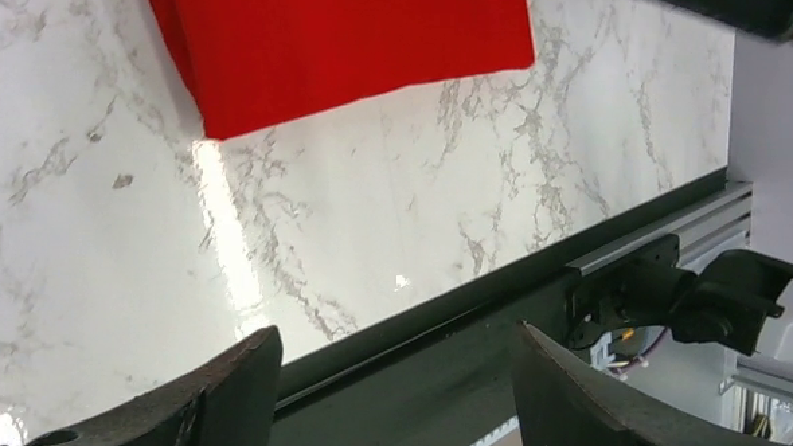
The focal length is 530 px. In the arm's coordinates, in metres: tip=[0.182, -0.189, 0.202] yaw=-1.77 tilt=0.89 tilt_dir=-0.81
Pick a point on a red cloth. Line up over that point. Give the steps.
Red cloth: at (281, 32)
Going straight down, the gripper lands at: (201, 250)
Offset right in the image ≈ 0.049 m
Offset up in the image ≈ 0.123 m
Image right, in the arm's axes = (cos(yaw), sin(yaw)) = (cos(-1.77), sin(-1.77)) = (-0.198, -0.980)
Image up, in the arm's axes = (-sin(yaw), cos(yaw)) = (0.980, -0.198)
Move = offset right × image right + offset up × image up = 0.049 × (-0.198, -0.980) + 0.123 × (0.980, -0.198) = (0.111, -0.072) m
New position = tip + move = (0.182, -0.189) + (0.111, -0.072) = (0.293, -0.261) m
Length of the move = √(0.111² + (-0.072)²) = 0.132 m
Lined up already (within 0.02 m)? 0.132 ≥ 0.02, so no
